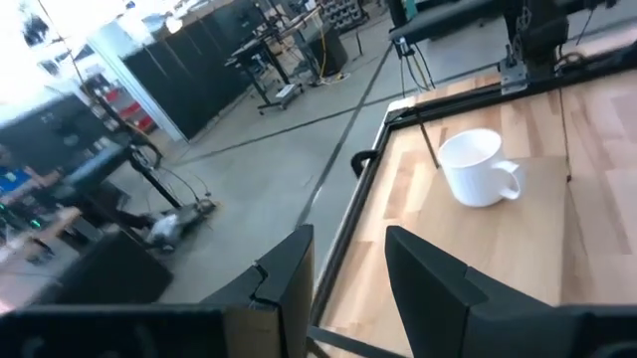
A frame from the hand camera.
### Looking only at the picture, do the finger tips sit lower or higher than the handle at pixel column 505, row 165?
Lower

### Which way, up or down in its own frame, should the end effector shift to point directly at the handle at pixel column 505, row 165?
Down

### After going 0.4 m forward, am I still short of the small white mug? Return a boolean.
False

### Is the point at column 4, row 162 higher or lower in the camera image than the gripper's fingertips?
Higher

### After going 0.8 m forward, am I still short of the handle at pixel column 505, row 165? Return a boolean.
False

